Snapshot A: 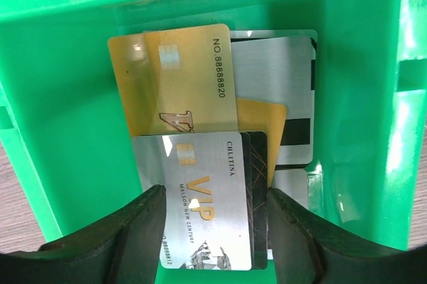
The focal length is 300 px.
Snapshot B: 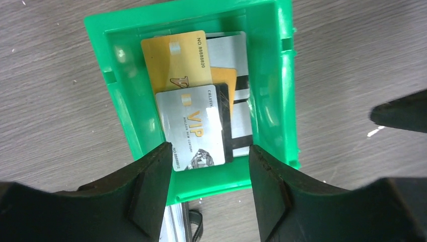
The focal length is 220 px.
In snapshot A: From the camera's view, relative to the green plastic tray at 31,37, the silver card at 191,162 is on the right.
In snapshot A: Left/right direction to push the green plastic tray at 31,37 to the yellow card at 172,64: right.
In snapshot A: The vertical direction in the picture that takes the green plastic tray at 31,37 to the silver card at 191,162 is down.
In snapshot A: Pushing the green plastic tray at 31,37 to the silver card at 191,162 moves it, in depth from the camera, farther
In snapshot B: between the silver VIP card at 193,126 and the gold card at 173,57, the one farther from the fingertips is the gold card.
